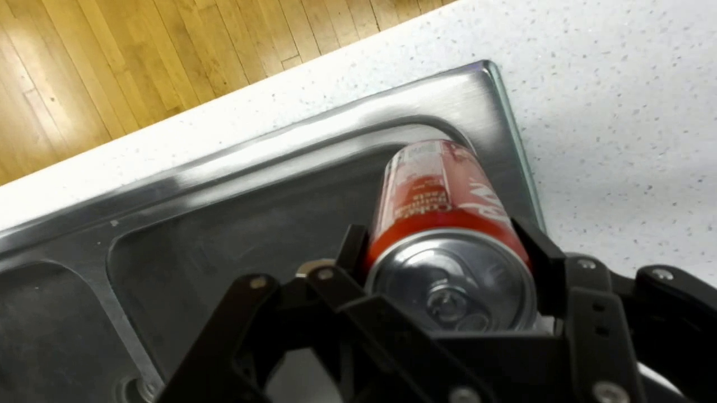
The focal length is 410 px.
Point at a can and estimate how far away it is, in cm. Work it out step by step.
Position in the image: (446, 262)
Edge pixels: (371, 235), (516, 235)
Apparent size = 516 - 371 = 145 px
True size: about 4.9 cm
Distance = focal length * true size / apparent size = 410 * 4.9 / 145 = 13.9 cm
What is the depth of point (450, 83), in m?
0.29
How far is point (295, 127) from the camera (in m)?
0.32
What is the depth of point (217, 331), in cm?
9.6
